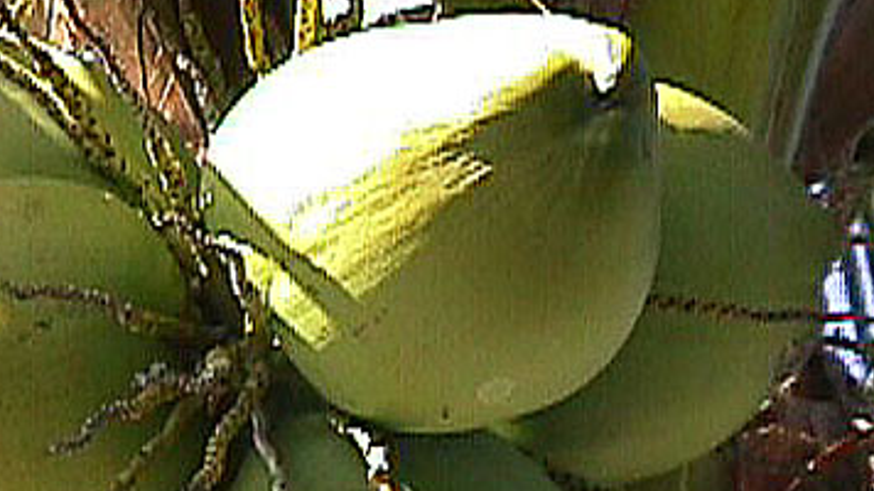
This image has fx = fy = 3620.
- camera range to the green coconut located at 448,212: 1.70 meters.
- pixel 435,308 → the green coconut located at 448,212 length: 0.05 meters.
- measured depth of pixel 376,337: 1.72 meters.
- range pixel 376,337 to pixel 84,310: 0.16 meters.
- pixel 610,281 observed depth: 1.72 meters.
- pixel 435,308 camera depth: 1.71 meters.
